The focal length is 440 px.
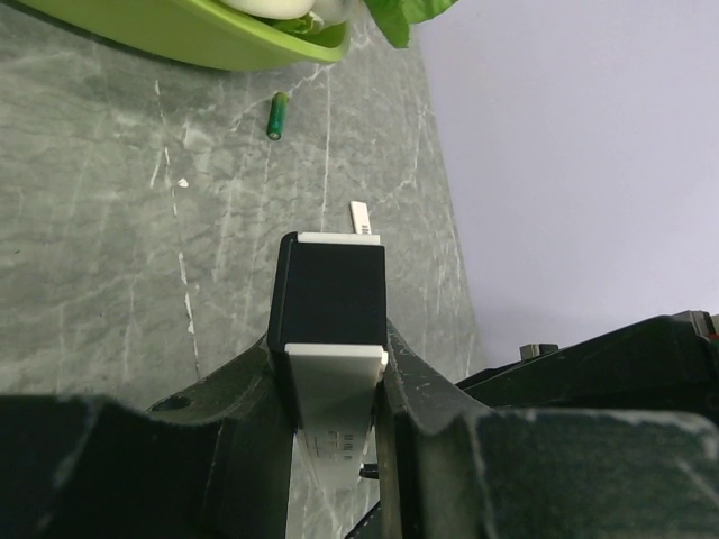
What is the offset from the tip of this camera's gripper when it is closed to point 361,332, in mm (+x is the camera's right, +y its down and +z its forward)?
(6, -6, -65)

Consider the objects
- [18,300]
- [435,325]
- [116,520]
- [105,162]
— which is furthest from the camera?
[435,325]

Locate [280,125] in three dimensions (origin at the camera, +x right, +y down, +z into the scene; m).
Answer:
(-0.061, -0.115, 0.342)

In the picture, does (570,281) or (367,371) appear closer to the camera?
(367,371)

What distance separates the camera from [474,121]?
797 millimetres

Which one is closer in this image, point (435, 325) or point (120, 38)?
point (120, 38)

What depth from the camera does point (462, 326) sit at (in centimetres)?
68.4

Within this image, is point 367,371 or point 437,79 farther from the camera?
point 437,79

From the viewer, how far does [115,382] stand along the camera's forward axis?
7.82 inches

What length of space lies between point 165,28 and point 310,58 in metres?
0.08

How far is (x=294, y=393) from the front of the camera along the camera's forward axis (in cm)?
10.0

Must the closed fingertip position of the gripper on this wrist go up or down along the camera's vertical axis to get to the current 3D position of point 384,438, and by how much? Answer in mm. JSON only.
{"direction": "down", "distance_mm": 19}

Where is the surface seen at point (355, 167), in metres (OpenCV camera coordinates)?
(-0.003, -0.110, 0.463)

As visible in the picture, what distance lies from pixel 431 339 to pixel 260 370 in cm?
48.2

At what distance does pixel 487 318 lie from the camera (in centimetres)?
78.7

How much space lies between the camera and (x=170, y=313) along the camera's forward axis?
9.10 inches

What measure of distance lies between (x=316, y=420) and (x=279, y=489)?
0.060ft

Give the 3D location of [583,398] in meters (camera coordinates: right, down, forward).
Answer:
(0.075, 0.042, 0.146)

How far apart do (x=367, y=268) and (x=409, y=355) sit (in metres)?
0.03

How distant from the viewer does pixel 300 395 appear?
0.330ft

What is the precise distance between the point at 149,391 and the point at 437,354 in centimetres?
41.3

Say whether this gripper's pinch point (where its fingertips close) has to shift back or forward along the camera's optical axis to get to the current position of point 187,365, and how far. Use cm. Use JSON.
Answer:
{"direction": "forward", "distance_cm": 8.5}

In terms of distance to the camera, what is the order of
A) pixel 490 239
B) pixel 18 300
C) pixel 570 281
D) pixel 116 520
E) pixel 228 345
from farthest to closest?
1. pixel 490 239
2. pixel 570 281
3. pixel 228 345
4. pixel 18 300
5. pixel 116 520

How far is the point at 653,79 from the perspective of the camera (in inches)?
26.21

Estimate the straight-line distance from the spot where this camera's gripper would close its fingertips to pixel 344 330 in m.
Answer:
0.07

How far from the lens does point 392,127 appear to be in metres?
0.59

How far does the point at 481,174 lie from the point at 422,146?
0.16 metres
